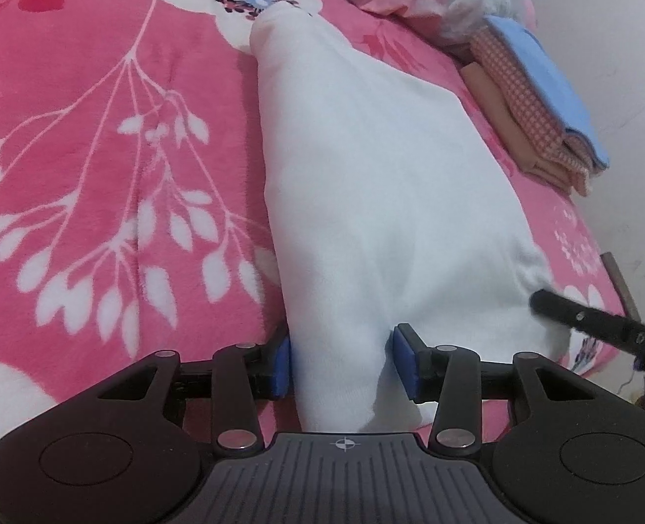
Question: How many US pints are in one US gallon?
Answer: There are 8 US pints in one US gallon.

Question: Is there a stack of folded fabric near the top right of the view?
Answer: Yes, there is a stack of folded fabric near the top right.

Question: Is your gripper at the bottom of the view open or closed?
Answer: It is open.

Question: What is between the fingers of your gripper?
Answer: Part of a white cloth is between your gripper's fingers.

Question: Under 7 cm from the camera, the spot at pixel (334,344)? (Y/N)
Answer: N

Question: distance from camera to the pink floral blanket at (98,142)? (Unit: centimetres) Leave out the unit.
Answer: 15.4

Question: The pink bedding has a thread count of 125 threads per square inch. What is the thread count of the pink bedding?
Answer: The pink bedding has a thread count of 125 threads per square inch.

